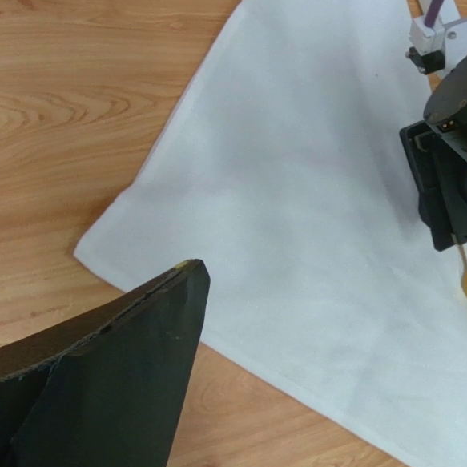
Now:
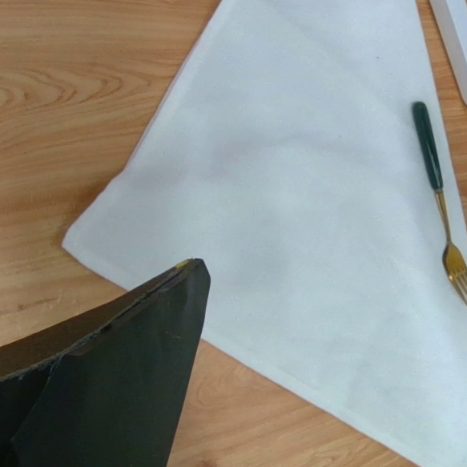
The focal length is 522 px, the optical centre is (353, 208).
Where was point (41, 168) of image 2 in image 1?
[54, 184]
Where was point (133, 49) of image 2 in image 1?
[140, 72]
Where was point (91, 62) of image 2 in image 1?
[101, 84]
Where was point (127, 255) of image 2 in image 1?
[135, 264]
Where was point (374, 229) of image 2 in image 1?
[374, 240]
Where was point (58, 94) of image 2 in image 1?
[70, 115]
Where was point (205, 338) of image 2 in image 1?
[208, 343]
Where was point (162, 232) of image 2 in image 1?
[167, 243]
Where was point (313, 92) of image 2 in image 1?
[312, 109]
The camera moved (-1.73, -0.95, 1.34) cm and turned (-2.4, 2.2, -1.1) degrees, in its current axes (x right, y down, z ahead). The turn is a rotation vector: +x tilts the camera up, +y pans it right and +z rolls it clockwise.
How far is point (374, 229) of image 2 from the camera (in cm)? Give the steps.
Same point in image 1: (374, 240)
Lens distortion: small
With the camera's turn undone = (374, 240) rotated by (2.4, -2.2, 1.1) degrees = (354, 218)
Disparity in x = 354 - 374 = -20 px
Pixels from centre = 354 - 353 = 1 px
Depth = (focal length × move right - pixels from centre × move ahead) / disparity = (522 × (-1.73) - 1 × 1.34) / (-20) = (-903.06 - 1.34) / (-20) = -904.4 / (-20) = 45.2 cm
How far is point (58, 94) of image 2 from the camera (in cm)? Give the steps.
Same point in image 1: (70, 115)
Lens distortion: small
With the camera's turn undone = (70, 115) rotated by (2.4, -2.2, 1.1) degrees = (43, 84)
Disparity in x = 43 - 58 = -15 px
Pixels from centre = 43 - 353 = -310 px
Depth = (focal length × move right - pixels from centre × move ahead) / disparity = (522 × (-1.73) - (-310) × 1.34) / (-15) = (-903.06 - (-415.4)) / (-15) = -487.66 / (-15) = 32.5 cm
